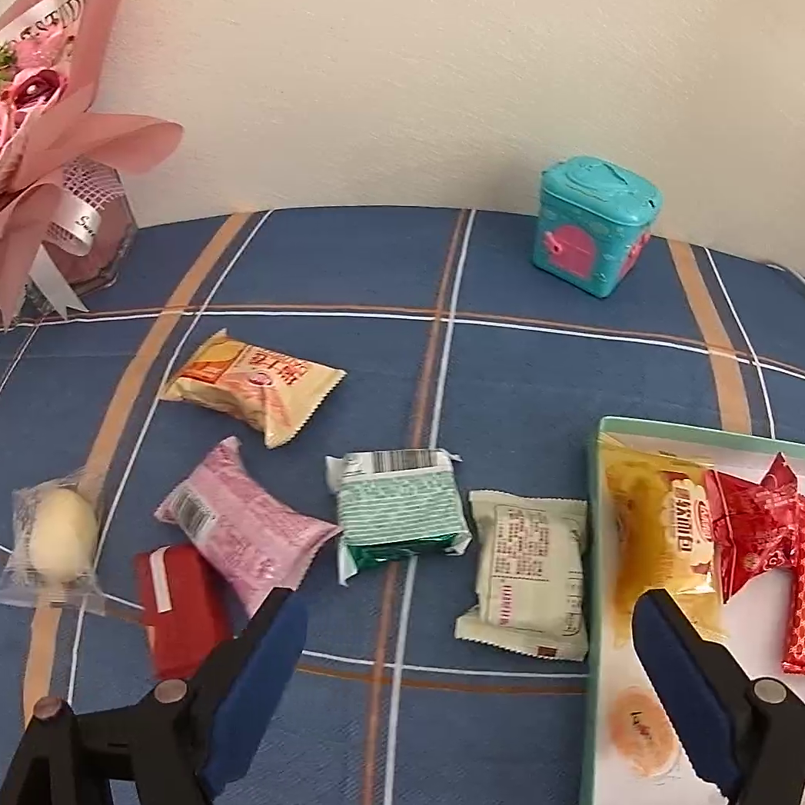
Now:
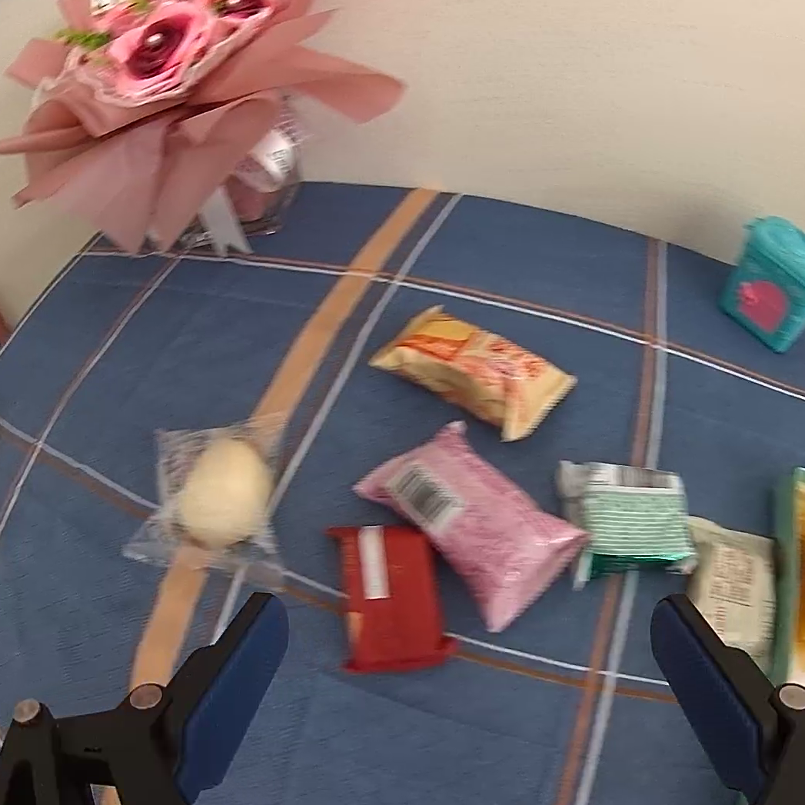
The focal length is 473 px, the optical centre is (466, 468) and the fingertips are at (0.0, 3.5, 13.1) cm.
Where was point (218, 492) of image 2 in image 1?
[47, 536]
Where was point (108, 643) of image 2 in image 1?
[4, 680]
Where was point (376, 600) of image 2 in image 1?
[164, 613]
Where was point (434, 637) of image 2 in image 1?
[211, 643]
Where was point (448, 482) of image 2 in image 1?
[206, 497]
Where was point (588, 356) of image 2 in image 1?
[367, 345]
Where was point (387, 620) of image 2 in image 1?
[173, 630]
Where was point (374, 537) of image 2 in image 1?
[160, 557]
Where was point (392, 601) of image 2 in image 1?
[174, 613]
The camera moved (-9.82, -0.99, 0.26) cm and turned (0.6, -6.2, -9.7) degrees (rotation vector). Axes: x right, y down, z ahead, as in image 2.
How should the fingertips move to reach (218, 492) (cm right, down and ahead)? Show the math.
Match in image 1: (47, 536)
Lens distortion: too large to triangulate
Estimated depth: about 20.8 cm
Right of the camera: about -12.1 cm
Down from the camera: about 1.2 cm
From the fingertips = (right, down, depth) - fingertips = (-12.1, 1.2, 20.8) - (0.0, 3.5, 13.1) = (-12.1, -2.3, 7.7) cm
Between the fingers? no
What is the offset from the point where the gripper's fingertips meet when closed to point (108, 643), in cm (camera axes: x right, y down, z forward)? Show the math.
Match in image 1: (4, 680)
Lens distortion: too large to triangulate
Estimated depth: about 20.0 cm
Right of the camera: about -20.6 cm
Down from the camera: about 10.1 cm
From the fingertips = (right, down, depth) - fingertips = (-20.6, 10.1, 20.0) - (0.0, 3.5, 13.1) = (-20.6, 6.6, 6.9) cm
Between the fingers? no
